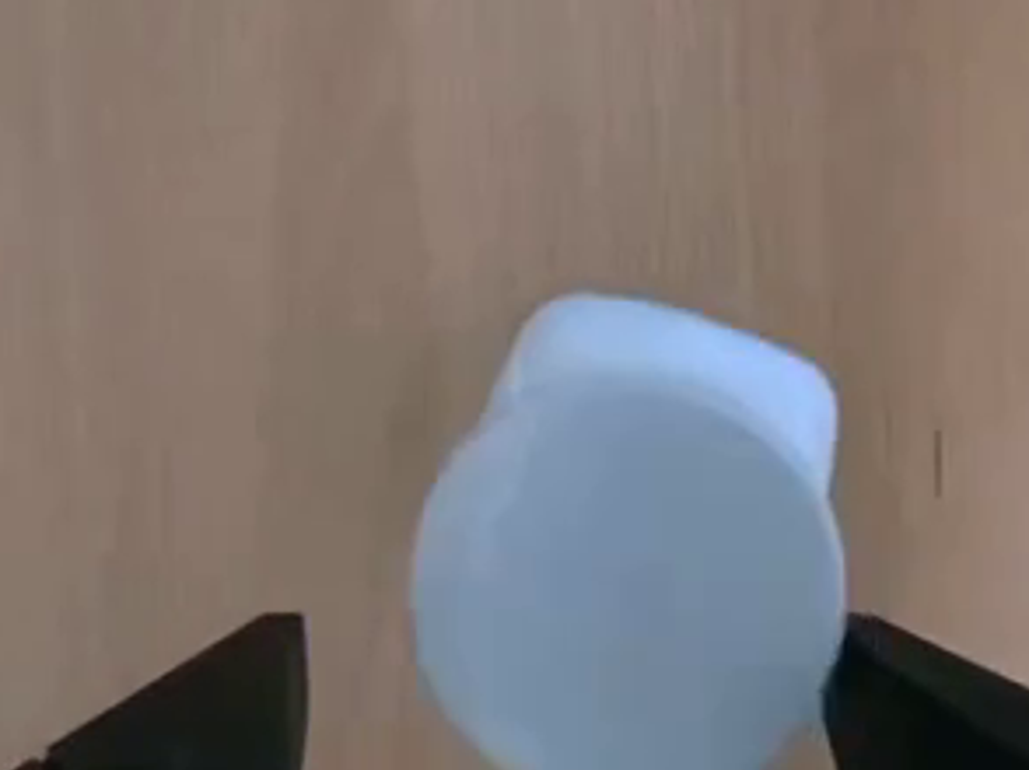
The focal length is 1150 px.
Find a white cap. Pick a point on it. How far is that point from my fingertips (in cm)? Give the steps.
Where the fingertips would meet: at (584, 655), depth ≈ 10.9 cm
White cap: at (628, 558), depth ≈ 10.5 cm
Forward = object depth - fingertip depth = 10.5 - 10.9 = -0.4 cm
Right of the fingertips ≈ 0.4 cm
Down from the fingertips ≈ -1.0 cm
Distance = sqrt(forward^2 + right^2 + down^2) = sqrt((-0.4)^2 + 0.4^2 + (-1.0)^2) = 1.1 cm
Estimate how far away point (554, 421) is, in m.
0.105
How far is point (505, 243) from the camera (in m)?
0.188
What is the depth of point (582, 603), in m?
0.106
